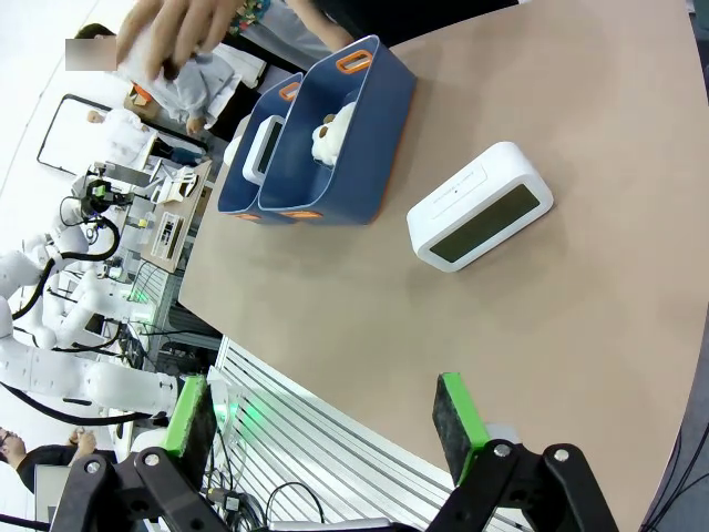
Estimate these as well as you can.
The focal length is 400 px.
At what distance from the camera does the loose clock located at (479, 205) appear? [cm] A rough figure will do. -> It's roughly 34 cm from the lens.
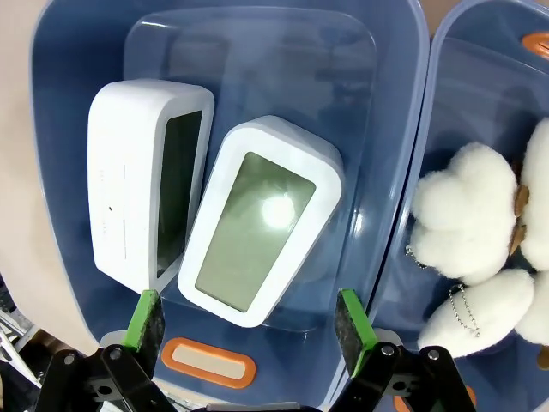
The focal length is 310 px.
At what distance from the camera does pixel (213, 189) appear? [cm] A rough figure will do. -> It's roughly 17 cm from the lens.
